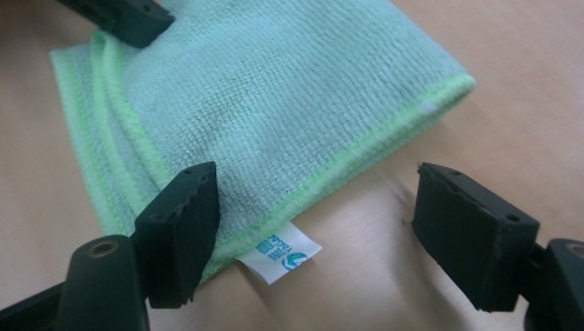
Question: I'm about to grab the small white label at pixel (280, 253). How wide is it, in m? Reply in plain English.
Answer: A grasp on the small white label at pixel (280, 253) requires a jaw opening of about 0.019 m.

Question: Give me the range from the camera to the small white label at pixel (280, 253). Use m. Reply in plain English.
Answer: The camera sees the small white label at pixel (280, 253) at a depth of 0.086 m.

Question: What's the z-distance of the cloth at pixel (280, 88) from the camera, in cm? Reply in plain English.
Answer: The cloth at pixel (280, 88) sits 9.9 cm from the camera.

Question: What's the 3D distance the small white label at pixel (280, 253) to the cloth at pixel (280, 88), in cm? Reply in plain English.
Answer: As the crow flies, the small white label at pixel (280, 253) to the cloth at pixel (280, 88) is 5.2 cm.

